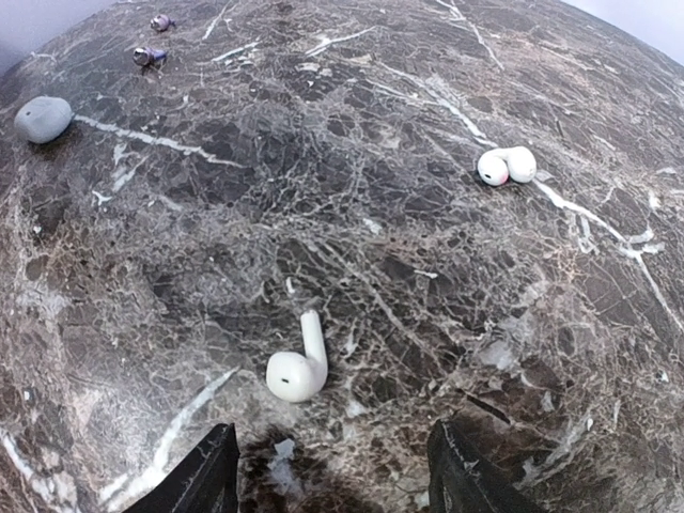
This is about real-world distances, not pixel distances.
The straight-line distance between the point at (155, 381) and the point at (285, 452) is 2.1 inches.
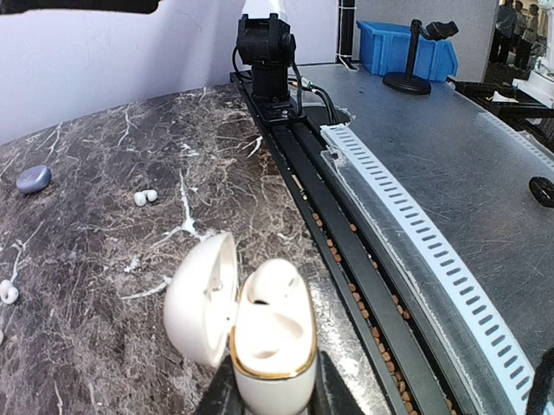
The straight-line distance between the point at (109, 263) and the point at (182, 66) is 20.9 inches.
